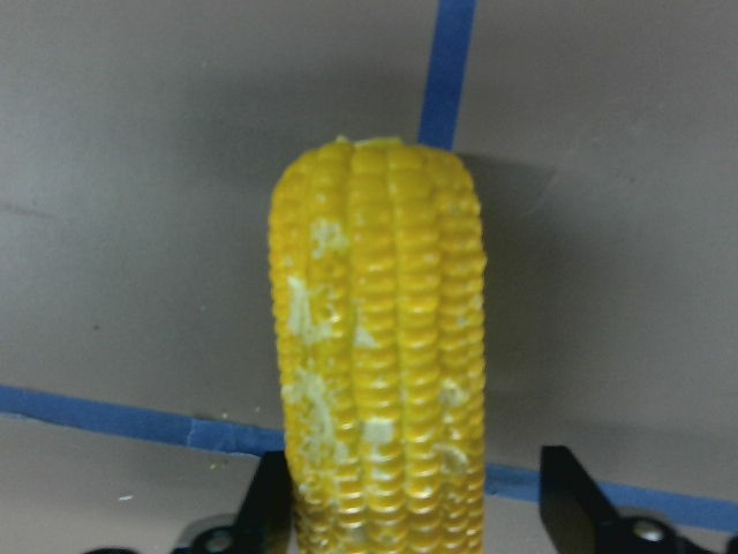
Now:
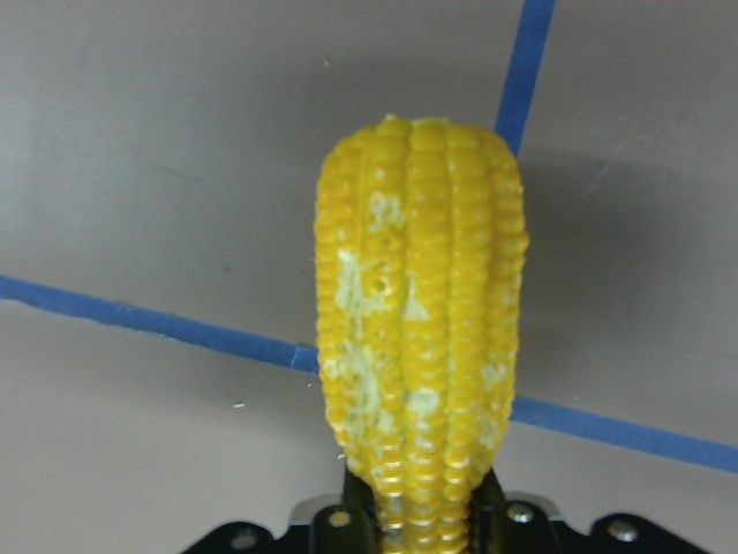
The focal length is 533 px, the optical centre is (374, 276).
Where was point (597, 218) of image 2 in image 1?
[551, 238]
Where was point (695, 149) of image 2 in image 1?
[660, 149]
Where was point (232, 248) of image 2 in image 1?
[102, 301]
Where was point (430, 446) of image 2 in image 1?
moved
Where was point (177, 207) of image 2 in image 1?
[28, 252]
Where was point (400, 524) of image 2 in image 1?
moved
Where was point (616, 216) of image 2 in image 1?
[572, 234]
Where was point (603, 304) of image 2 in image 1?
[566, 341]
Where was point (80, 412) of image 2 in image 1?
out of view
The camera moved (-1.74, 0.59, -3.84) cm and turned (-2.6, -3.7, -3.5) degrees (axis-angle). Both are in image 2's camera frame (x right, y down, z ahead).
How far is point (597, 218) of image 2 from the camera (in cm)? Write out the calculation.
Match in image 1: (551, 238)
Lens distortion: small
Corrected for the turn = (551, 238) rotated by (2.6, 3.7, 3.5) degrees = (594, 225)
Disparity in y = 225 − 218 = 7 px, too small to triangulate
Depth ≈ 19.1 cm
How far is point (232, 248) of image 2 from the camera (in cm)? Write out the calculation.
Match in image 1: (102, 301)
Lens distortion: small
Corrected for the turn = (102, 301) rotated by (2.6, 3.7, 3.5) degrees = (144, 261)
Disparity in x = 144 − 232 = -88 px
Pixels from centre = 144 − 374 = -230 px
Depth = (focal length × move right − pixels from centre × move ahead) / disparity = (533 × (-1.74) − (-230) × (-3.84)) / (-88) = (-927.42 − 883.2) / (-88) = -1810.62 / (-88) = 20.6 cm
